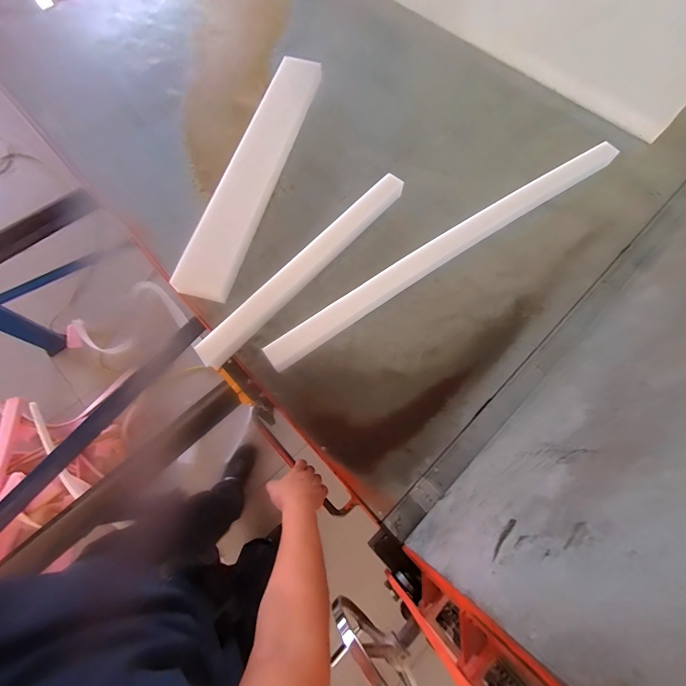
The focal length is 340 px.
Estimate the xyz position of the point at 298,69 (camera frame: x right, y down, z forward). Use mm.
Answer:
(-141, -863, 1071)

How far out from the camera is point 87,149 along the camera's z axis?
1.047m

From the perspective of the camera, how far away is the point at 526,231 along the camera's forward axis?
0.915 metres

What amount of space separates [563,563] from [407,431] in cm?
45.4

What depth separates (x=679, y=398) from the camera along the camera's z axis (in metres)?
0.334

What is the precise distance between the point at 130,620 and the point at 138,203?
1.213m

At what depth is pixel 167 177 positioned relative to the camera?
109.2cm

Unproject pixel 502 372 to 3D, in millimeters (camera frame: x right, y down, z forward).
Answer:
(366, 68, 777)

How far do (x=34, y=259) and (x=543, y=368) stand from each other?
5.088ft

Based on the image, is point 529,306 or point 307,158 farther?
point 307,158

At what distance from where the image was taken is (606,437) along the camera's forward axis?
0.375 m

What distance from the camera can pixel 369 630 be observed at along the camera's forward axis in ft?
2.038

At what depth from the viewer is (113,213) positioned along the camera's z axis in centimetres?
113.0

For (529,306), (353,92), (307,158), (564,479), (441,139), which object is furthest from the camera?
(441,139)

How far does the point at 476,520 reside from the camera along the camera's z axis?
0.469 metres

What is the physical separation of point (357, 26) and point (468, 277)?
3.219 ft

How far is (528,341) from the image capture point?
0.801 meters

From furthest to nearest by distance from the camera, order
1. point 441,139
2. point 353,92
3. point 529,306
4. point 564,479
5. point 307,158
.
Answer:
point 441,139
point 353,92
point 307,158
point 529,306
point 564,479

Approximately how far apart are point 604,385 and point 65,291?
1.811 metres

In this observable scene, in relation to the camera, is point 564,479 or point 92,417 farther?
point 92,417

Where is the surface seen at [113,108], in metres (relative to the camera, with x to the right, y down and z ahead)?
(-0.706, -0.722, 1.046)

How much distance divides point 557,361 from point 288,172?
2.904ft

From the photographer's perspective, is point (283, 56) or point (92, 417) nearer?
point (92, 417)
